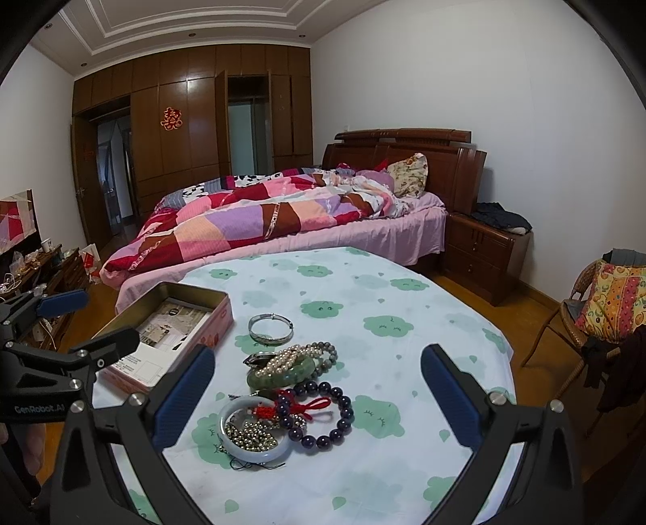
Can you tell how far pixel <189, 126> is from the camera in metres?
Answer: 2.50
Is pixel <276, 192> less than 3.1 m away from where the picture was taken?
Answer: Yes
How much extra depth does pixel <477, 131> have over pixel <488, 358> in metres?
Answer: 1.06
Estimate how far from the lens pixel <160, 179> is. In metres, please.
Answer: 2.62
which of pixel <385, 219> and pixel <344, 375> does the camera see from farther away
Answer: pixel <385, 219>
